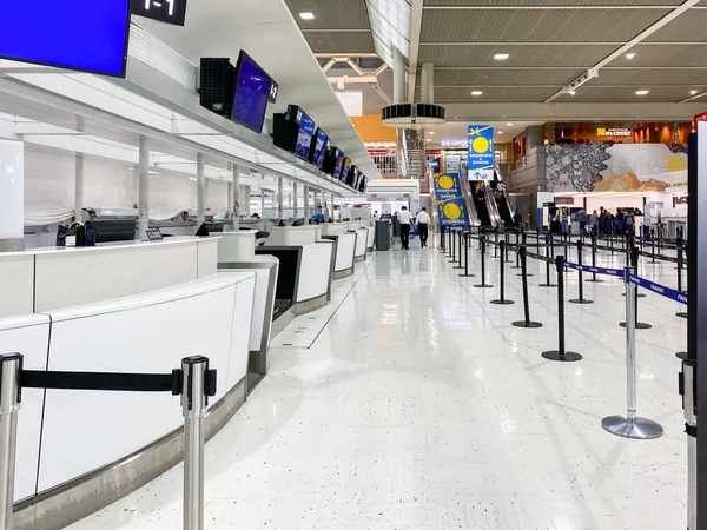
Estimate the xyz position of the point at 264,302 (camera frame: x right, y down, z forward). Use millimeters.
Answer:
(-703, 293, 4035)

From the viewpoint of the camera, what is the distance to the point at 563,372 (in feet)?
13.3

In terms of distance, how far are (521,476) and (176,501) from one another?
5.21 feet

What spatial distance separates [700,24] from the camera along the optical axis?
12.5m

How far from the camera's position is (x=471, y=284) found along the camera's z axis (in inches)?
372

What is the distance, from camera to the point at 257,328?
405cm

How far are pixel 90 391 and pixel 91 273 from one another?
52cm

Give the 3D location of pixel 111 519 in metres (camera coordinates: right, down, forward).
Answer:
(-0.99, 1.04, 2.08)

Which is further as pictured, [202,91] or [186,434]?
[202,91]

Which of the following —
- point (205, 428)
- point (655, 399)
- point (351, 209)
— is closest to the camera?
point (205, 428)

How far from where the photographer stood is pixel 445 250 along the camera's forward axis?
18.6m

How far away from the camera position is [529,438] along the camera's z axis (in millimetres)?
2844

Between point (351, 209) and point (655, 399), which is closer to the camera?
point (655, 399)

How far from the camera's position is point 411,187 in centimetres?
2620

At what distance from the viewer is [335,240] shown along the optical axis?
27.6 feet

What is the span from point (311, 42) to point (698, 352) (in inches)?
576

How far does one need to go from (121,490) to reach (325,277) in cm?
530

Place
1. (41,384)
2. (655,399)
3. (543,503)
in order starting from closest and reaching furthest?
1. (41,384)
2. (543,503)
3. (655,399)

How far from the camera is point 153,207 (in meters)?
14.7

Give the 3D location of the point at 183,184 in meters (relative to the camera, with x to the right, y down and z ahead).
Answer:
(-5.47, -2.59, 16.41)

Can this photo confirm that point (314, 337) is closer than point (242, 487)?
No

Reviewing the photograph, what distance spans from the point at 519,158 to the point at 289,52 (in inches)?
1134

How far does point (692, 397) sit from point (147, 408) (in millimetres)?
2133
